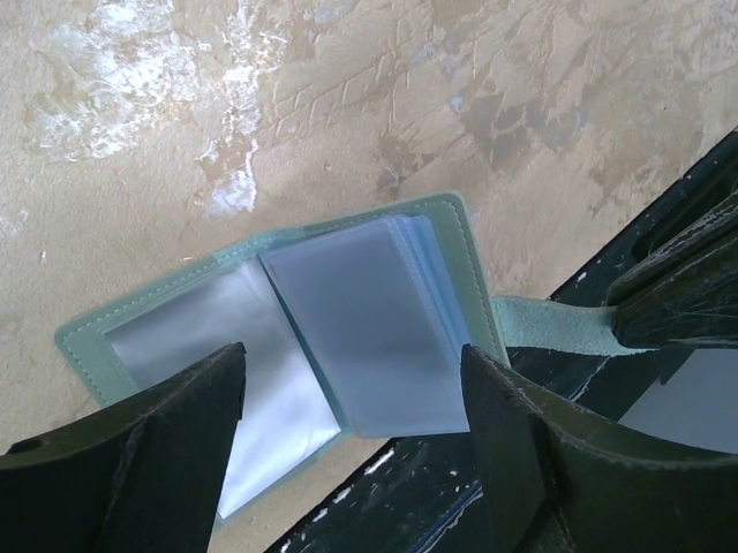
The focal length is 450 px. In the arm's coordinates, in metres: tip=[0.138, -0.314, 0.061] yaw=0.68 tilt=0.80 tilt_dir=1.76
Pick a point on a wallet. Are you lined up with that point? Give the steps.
Wallet: pixel (354, 311)
Where the gripper would land if lowered straight down: (323, 333)
Error right in the picture ≈ 0.008 m
Error up in the picture ≈ 0.010 m
Picture right, in the arm's axes = (cos(yaw), sin(yaw)) = (cos(0.68), sin(0.68)) = (0.778, 0.629)
Picture up, in the arm's axes = (-sin(yaw), cos(yaw)) = (-0.629, 0.778)
Move = error right × picture right + error up × picture up = 0.008 × (0.778, 0.629) + 0.010 × (-0.629, 0.778) = (0.000, 0.013) m
Goal = tip + move = (0.138, -0.314) + (0.000, 0.013) = (0.138, -0.301) m
Length of the move = √(0.000² + 0.013²) = 0.013 m
Lined up (within 0.02 m)? 0.013 < 0.02, so yes
